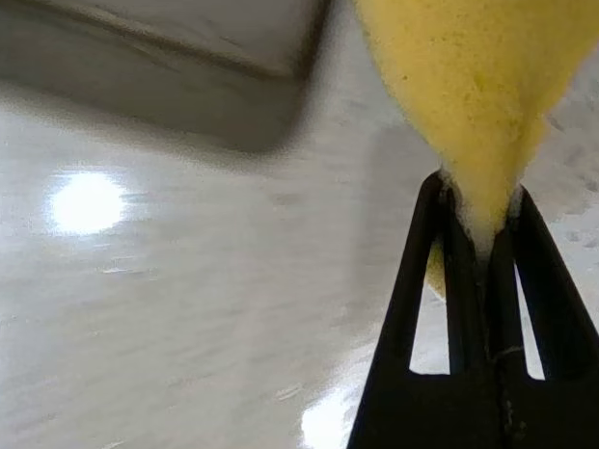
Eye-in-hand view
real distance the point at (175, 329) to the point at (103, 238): 31 millimeters
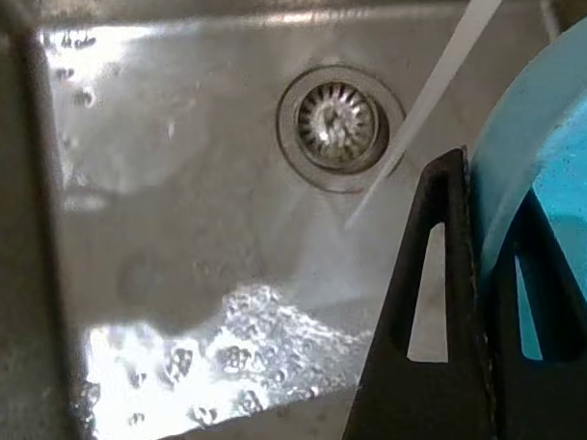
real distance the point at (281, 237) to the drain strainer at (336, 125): 107 millimeters
